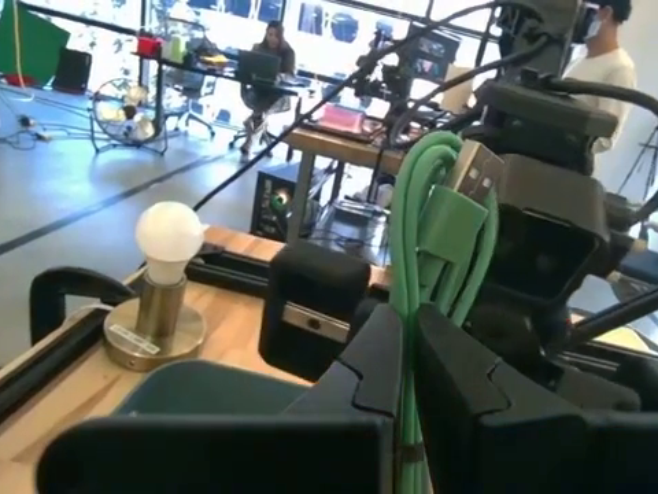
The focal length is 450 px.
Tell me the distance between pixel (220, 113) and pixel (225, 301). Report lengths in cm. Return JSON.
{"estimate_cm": 389.5}

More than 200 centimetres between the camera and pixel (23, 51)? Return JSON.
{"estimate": true}

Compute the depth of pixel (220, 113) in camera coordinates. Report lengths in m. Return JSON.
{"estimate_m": 4.156}

